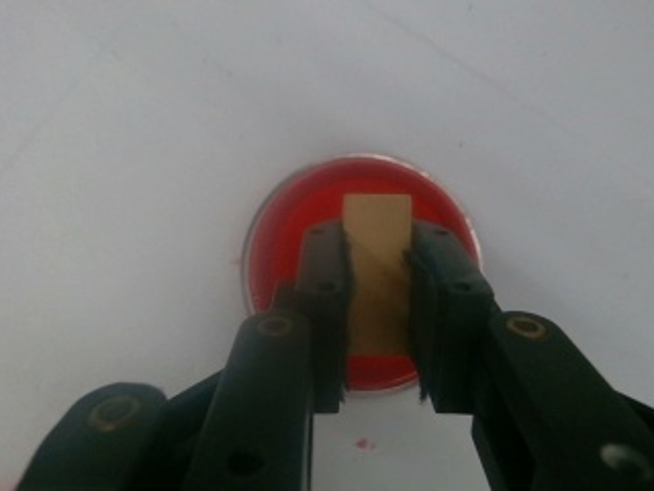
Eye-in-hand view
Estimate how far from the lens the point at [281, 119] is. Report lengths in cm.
16.4 cm
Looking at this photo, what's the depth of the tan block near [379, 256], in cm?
9.4 cm
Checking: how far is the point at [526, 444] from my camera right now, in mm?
60 mm
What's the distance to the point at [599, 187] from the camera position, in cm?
17.1 cm
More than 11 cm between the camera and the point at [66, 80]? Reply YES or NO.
YES
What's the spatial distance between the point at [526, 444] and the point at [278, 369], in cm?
3.6 cm
